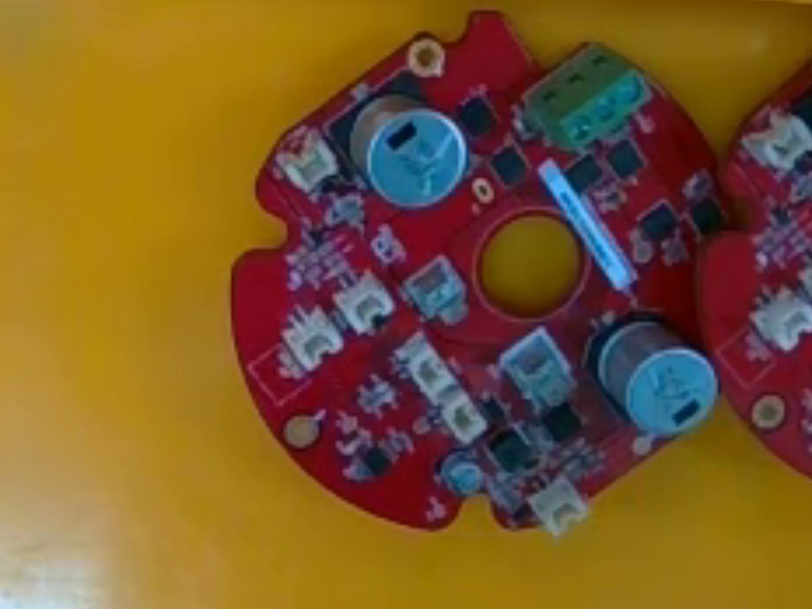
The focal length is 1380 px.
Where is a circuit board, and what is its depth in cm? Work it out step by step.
Location: (383, 358)
Endpoints: (463, 498), (491, 12)
Size in pixels = sqrt((491 - 463)^2 + (498 - 12)^2) = 487 px
True size: about 8.8 cm
Distance from the camera = focal length * true size / size in pixels = 1380 * 8.8 / 487 = 24.9 cm
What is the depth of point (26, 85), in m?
0.240
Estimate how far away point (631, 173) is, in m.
0.240
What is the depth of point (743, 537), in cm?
27.0
